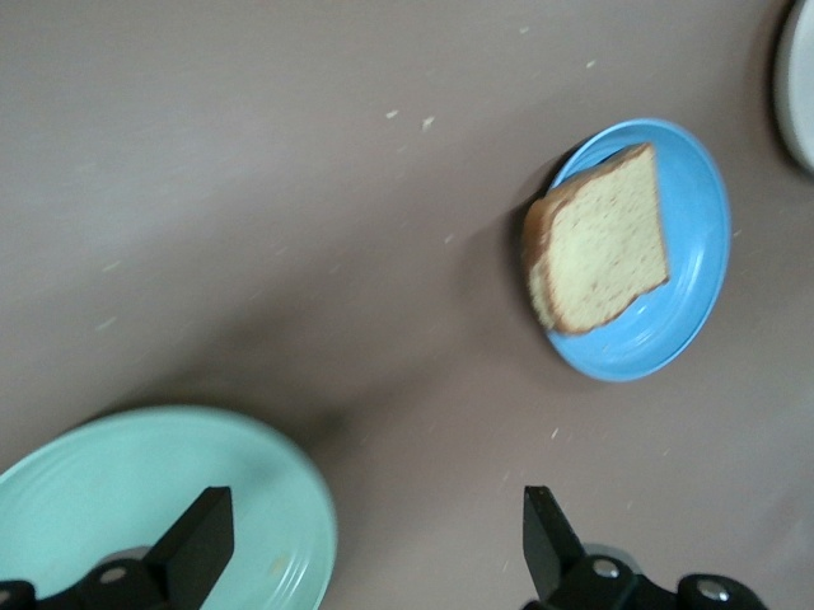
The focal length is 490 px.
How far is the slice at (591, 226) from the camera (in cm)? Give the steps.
True size ≈ 10.9 cm
Opposite edges: (585, 172), (603, 325)
Size in pixels = √((603 − 585)² + (325 − 172)²) = 154 px
Depth = focal length × true size / size in pixels = 490 × 10.9 / 154 = 34.7 cm
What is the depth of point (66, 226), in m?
0.251
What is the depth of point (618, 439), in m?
0.441
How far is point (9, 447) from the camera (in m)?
0.256
